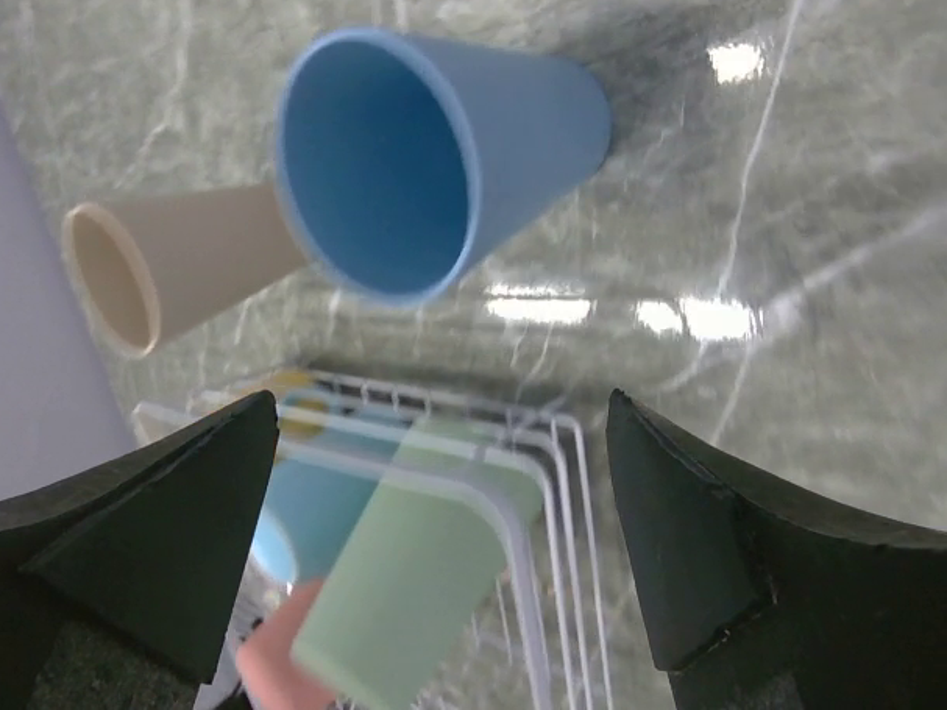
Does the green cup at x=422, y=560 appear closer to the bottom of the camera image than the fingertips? yes
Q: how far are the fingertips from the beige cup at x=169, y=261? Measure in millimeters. 233
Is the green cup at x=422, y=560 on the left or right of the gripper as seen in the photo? left
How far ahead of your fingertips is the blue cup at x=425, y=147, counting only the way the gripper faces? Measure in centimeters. 15.1
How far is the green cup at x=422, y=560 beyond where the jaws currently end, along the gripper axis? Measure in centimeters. 1.7
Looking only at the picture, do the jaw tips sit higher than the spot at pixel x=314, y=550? yes
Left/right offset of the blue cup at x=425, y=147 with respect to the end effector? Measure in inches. 0.4 to the left
